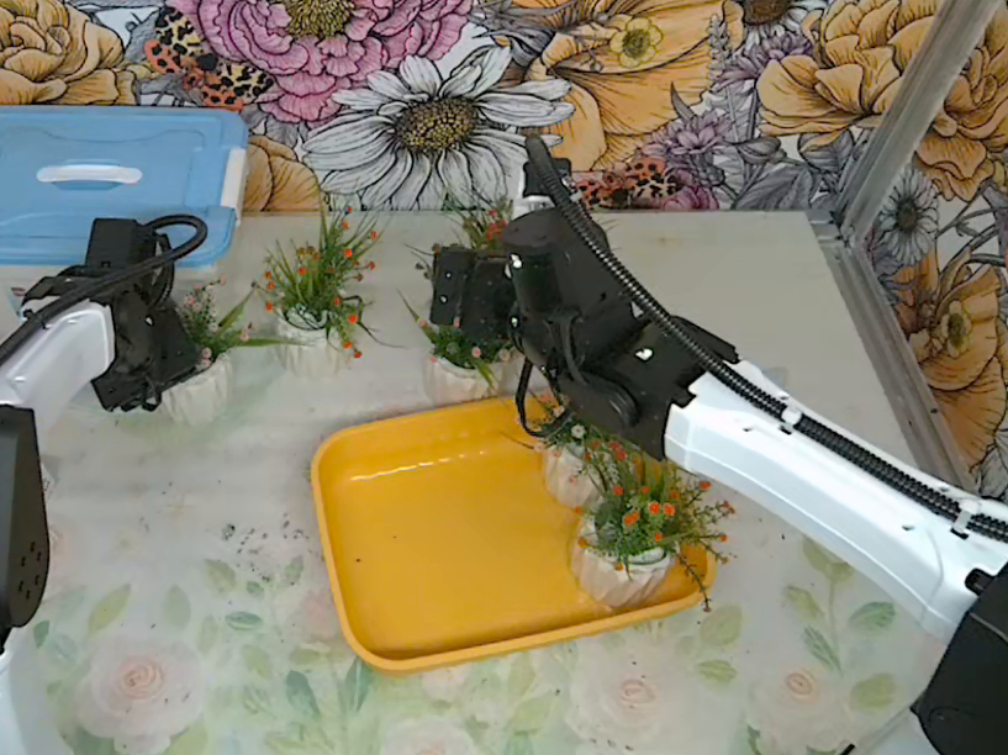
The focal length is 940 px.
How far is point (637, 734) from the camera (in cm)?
83.2
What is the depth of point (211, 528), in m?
0.959
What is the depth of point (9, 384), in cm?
57.5
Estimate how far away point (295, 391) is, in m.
1.079
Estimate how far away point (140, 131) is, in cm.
109.0
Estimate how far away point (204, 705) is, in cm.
84.7
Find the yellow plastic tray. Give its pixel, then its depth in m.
(444, 538), 0.947 m
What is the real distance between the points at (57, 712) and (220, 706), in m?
0.146
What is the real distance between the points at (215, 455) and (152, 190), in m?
0.296
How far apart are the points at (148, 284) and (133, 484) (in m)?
0.265
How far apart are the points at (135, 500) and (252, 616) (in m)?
0.187
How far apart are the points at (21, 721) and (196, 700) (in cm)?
28.5
